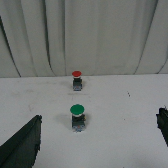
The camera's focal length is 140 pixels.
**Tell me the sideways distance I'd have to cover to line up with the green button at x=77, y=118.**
2.1 centimeters left, roughly.

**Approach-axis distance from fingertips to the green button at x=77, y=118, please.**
Around 20.9 centimeters to go.

